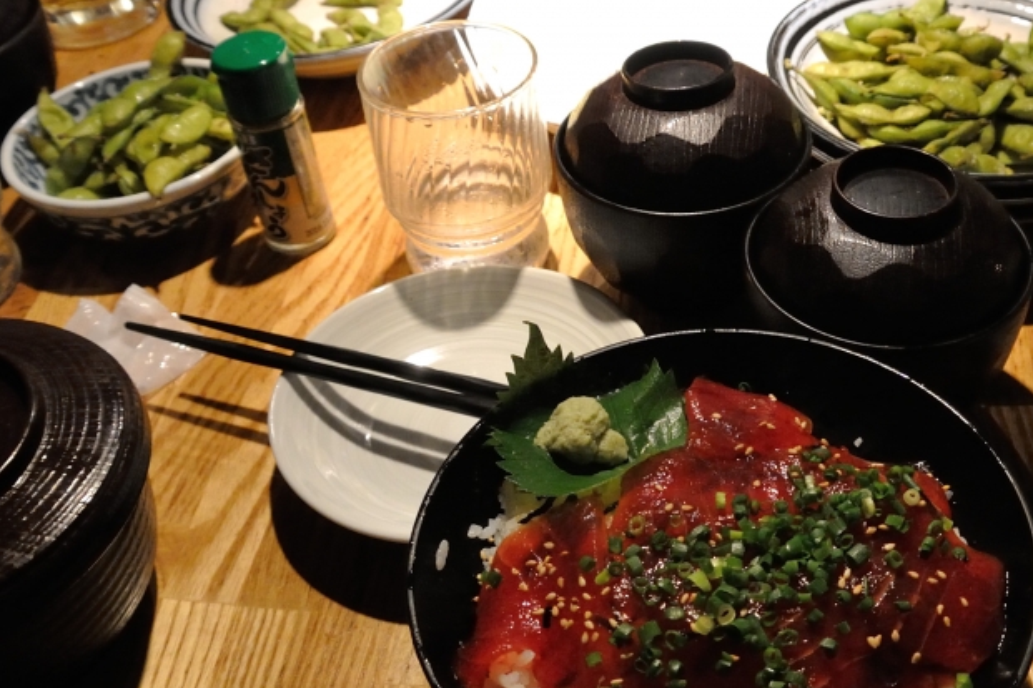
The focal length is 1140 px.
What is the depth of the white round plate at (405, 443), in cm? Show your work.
Edge pixels: (299, 497), (557, 272)
Physical size ≈ 14.7 cm
Size in pixels = √((557 − 299)² + (497 − 272)²) = 342 px
Depth = focal length × physical size / size in pixels = 1140 × 14.7 / 342 = 49.0 cm
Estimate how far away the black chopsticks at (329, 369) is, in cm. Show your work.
Edge pixels: (125, 325), (493, 409)
Physical size ≈ 15.1 cm
Size in pixels = √((493 − 125)² + (409 − 325)²) = 377 px
Depth = focal length × physical size / size in pixels = 1140 × 15.1 / 377 = 45.7 cm
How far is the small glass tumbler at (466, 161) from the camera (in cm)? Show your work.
Edge pixels: (450, 21), (450, 267)
Physical size ≈ 11.9 cm
Size in pixels = 267 − 21 = 246 px
Depth = focal length × physical size / size in pixels = 1140 × 11.9 / 246 = 55.1 cm
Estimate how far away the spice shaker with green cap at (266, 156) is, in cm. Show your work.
Edge pixels: (242, 33), (312, 252)
Physical size ≈ 10.8 cm
Size in pixels = √((312 − 242)² + (252 − 33)²) = 230 px
Depth = focal length × physical size / size in pixels = 1140 × 10.8 / 230 = 53.5 cm
